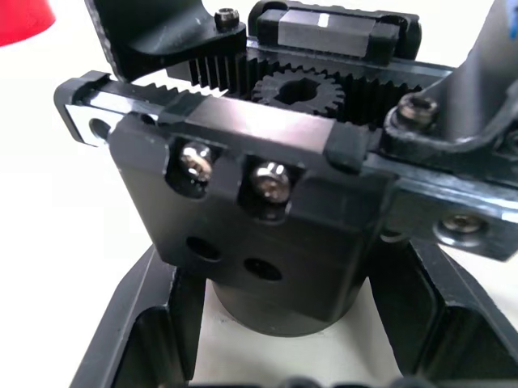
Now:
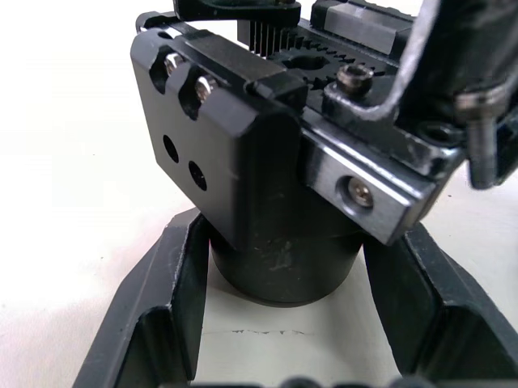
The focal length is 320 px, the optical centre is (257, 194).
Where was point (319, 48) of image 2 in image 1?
moved
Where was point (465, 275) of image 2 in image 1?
on the gripper
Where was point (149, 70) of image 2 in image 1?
moved
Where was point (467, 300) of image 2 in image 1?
on the gripper
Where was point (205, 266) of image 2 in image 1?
on the gripper
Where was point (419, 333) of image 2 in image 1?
on the gripper
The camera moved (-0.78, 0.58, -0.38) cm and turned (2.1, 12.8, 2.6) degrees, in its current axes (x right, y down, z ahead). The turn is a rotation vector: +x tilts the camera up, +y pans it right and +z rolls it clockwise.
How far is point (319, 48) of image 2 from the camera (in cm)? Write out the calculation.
Match in image 1: it moved, so can't triangulate
Depth ≈ 6.5 cm
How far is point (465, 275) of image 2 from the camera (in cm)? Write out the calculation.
Match in image 1: it moves with the camera, so can't triangulate
Depth ≈ 6.1 cm
